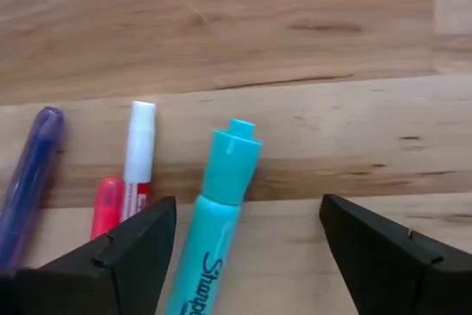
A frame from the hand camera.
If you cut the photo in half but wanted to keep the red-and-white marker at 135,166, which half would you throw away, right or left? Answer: right
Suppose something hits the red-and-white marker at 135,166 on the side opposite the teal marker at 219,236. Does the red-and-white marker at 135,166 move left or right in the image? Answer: right
